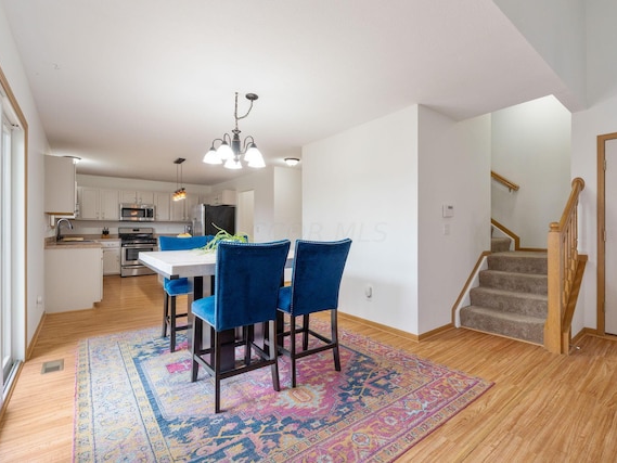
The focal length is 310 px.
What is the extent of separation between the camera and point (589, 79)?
10.1 ft

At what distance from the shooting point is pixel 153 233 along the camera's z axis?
7729 mm

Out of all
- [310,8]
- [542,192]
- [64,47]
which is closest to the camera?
[310,8]

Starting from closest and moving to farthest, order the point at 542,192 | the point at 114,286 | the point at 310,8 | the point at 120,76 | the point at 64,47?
the point at 310,8, the point at 64,47, the point at 120,76, the point at 542,192, the point at 114,286

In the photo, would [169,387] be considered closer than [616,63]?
Yes

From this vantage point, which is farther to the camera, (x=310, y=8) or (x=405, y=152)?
(x=405, y=152)

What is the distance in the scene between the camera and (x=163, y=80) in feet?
8.48

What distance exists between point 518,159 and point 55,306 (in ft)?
21.8

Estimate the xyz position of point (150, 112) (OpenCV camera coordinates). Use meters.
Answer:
(-1.63, -1.23, 3.29)

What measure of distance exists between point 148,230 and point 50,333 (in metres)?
4.73

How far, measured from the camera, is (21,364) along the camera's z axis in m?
2.50

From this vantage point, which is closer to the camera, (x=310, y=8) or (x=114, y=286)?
(x=310, y=8)

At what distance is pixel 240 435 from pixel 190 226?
6.98 m

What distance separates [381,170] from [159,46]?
2249 millimetres

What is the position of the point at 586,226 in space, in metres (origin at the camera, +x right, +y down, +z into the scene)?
(2.85, -0.06, 3.13)

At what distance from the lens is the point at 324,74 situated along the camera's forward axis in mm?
2438

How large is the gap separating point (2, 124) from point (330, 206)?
303 centimetres

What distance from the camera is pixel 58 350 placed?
2.81 metres

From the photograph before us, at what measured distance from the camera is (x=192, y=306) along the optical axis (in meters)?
2.24

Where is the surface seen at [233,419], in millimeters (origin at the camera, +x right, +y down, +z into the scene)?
(-424, 1071, 1803)

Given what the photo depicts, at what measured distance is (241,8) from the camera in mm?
1709

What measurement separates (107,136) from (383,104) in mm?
3514

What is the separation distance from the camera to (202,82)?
261 cm
